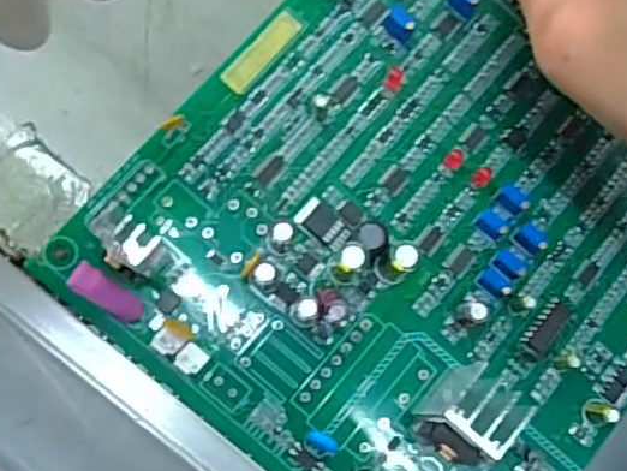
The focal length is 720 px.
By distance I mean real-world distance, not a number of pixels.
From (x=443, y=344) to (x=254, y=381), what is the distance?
0.06 metres

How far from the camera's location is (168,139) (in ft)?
0.78

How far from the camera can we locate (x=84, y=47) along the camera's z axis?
34.7cm

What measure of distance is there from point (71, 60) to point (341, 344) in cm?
19.9

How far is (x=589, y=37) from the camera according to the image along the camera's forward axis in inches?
7.44

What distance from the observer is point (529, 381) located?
0.23 m

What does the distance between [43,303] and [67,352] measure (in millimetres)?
18

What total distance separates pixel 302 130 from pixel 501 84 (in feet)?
0.24

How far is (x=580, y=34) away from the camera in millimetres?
191

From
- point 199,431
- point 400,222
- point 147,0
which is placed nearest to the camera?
point 199,431

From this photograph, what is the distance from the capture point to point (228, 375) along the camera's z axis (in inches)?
8.88

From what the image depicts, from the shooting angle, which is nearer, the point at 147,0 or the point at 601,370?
the point at 601,370

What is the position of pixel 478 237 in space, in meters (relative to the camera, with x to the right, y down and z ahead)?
(0.056, 0.001, 0.241)

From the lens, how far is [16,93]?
13.46 inches

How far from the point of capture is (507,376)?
0.23 m

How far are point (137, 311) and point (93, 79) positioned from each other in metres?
0.16

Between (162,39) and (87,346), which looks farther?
(162,39)

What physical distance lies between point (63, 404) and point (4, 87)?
0.19m

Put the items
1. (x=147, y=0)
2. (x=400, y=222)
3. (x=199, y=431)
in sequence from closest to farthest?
(x=199, y=431)
(x=400, y=222)
(x=147, y=0)

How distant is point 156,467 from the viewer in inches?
8.06

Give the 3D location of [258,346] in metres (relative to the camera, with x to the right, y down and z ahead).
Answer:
(-0.017, 0.036, 0.228)

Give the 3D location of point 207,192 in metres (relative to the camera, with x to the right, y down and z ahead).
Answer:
(-0.033, -0.013, 0.237)
